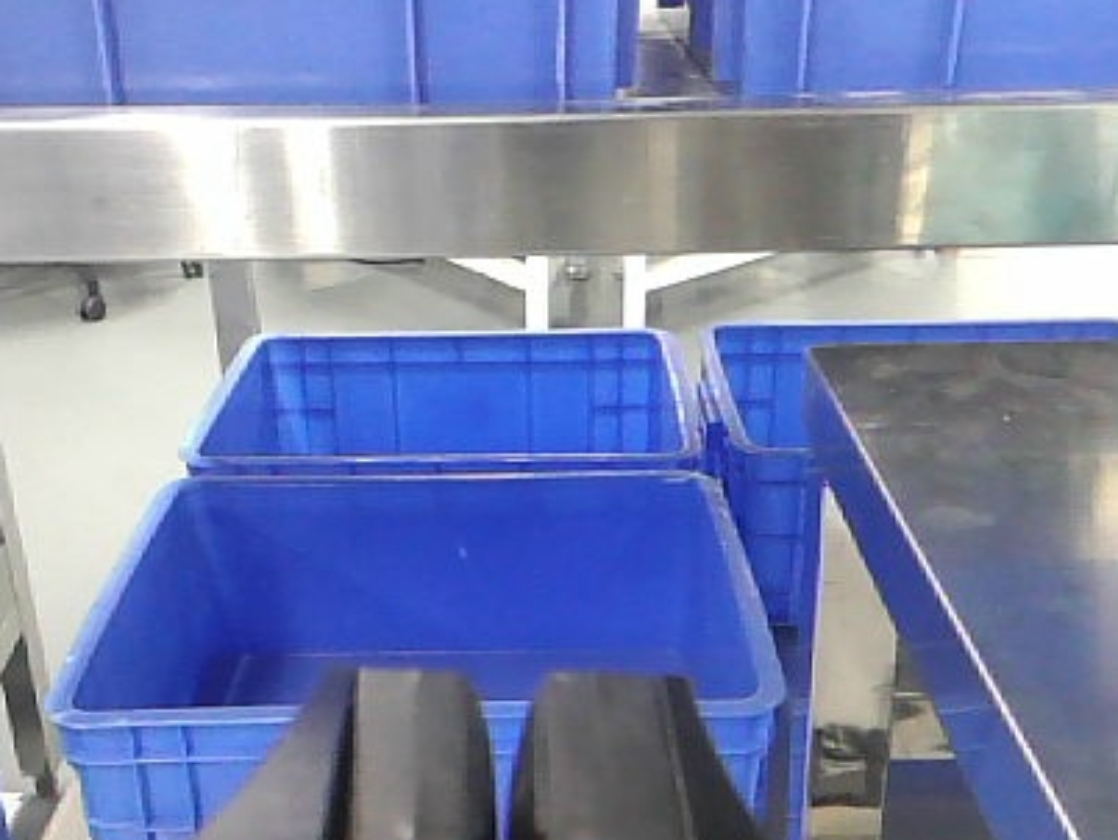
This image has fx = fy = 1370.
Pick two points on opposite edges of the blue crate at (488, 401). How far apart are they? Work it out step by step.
Physical size: about 41.3 cm
Edge pixels: (209, 406), (690, 399)
Size in the image = sqrt((690 - 209)^2 + (406 - 399)^2) = 481 px
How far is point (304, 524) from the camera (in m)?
1.05
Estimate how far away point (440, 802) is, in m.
0.10
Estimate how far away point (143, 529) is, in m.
0.97
